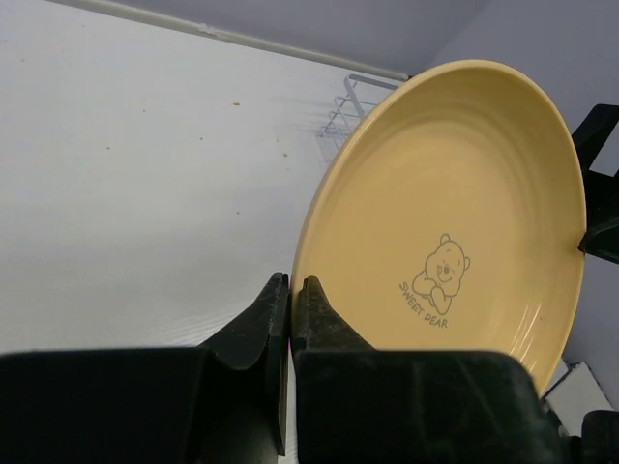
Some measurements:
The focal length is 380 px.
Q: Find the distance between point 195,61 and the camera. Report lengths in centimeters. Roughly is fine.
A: 54 centimetres
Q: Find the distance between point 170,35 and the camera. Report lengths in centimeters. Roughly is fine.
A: 54 centimetres
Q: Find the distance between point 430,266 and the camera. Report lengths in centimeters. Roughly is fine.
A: 19 centimetres
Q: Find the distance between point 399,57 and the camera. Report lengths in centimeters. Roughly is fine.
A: 87 centimetres
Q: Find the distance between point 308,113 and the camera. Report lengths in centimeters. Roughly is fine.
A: 63 centimetres
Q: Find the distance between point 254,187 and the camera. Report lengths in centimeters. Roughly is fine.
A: 49 centimetres
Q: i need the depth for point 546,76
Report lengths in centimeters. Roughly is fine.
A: 74 centimetres
